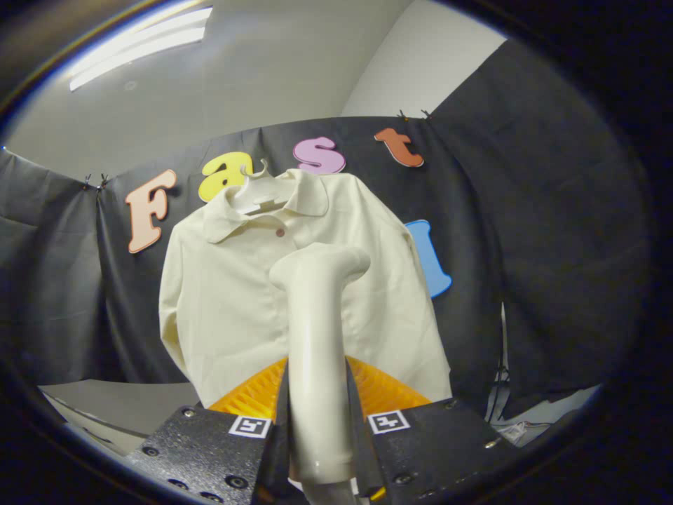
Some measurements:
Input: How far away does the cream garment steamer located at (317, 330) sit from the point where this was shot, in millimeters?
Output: About 123 millimeters.
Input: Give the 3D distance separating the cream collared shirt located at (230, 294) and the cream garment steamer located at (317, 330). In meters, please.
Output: About 0.240 meters.
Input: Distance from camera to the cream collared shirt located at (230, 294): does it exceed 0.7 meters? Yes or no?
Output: No.
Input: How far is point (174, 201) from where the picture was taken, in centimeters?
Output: About 67.5 centimeters.
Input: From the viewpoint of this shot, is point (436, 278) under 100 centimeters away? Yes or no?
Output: Yes.
